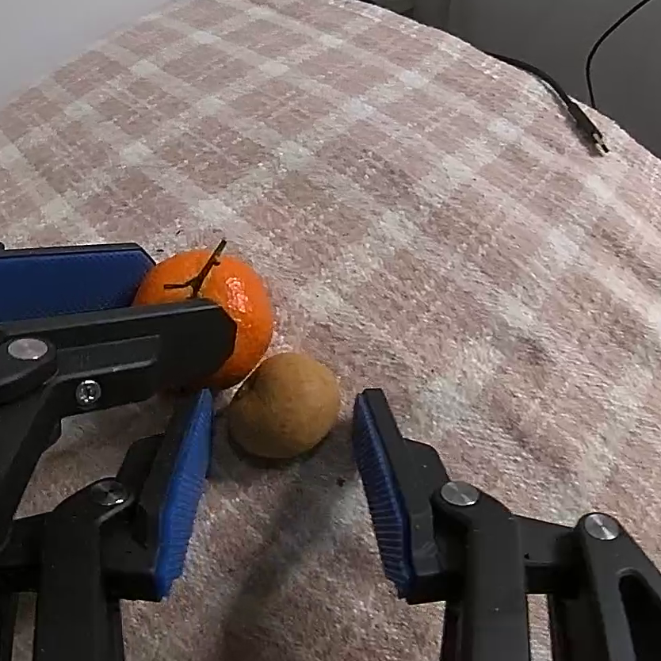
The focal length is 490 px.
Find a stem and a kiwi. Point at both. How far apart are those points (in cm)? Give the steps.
Stem: pixel (196, 282), depth ≈ 11.9 cm
Kiwi: pixel (284, 407), depth ≈ 11.2 cm
Gap across the image ≈ 3.6 cm
Depth gap = 11.9 − 11.2 = 0.7 cm
Straight-line distance = √(gap across the image² + depth gap²) = √(3.6² + 0.7²) = 3.7 cm
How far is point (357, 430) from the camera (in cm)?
11.2
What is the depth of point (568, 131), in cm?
18.6
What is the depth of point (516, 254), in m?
0.151
